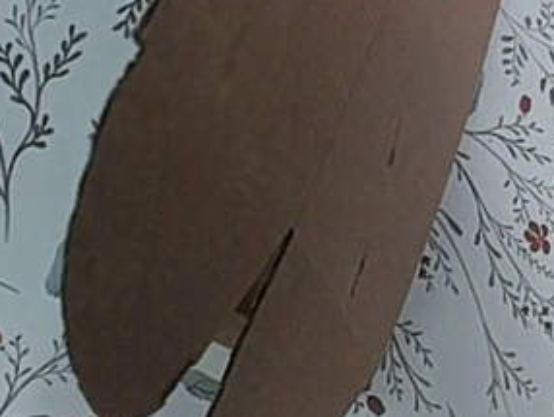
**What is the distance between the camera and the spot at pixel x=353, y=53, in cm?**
Approx. 11.7 centimetres.

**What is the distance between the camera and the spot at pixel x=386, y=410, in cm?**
Approx. 23.3 centimetres.

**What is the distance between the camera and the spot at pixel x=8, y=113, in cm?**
Approx. 23.4 centimetres.

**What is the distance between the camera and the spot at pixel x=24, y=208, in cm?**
Approx. 22.6 centimetres.

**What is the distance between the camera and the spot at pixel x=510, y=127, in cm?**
Approx. 28.1 centimetres.

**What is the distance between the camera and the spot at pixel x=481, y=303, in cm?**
Approx. 25.3 centimetres.

